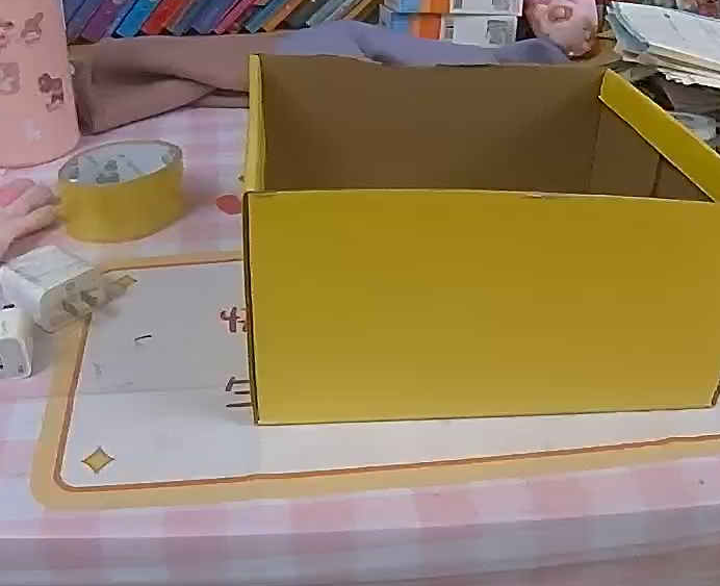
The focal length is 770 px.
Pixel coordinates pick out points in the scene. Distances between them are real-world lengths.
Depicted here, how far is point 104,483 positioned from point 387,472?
0.415ft

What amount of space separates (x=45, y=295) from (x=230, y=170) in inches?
9.63

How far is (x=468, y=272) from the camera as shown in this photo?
32.7 centimetres

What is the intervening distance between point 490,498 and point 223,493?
117 millimetres

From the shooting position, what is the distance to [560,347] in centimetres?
35.4

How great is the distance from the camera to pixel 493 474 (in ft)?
1.121

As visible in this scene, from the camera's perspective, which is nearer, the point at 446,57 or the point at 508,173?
the point at 508,173

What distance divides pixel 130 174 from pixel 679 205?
0.404 metres

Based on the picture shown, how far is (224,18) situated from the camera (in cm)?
85.6

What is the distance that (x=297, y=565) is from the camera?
311mm

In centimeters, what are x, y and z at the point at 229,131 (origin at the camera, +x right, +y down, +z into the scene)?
(-11.7, -14.9, 69.6)

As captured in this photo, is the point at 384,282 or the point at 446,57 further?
the point at 446,57

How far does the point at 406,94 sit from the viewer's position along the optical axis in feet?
1.651

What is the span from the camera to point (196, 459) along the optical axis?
1.116ft

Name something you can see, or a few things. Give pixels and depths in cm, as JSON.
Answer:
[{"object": "counter", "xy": [335, 545], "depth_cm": 31.1}]

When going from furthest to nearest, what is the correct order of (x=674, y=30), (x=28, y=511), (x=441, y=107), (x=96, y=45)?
(x=96, y=45)
(x=674, y=30)
(x=441, y=107)
(x=28, y=511)

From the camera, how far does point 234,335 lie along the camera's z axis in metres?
0.422

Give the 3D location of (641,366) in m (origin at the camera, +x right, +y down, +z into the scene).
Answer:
(0.139, 0.033, 0.366)
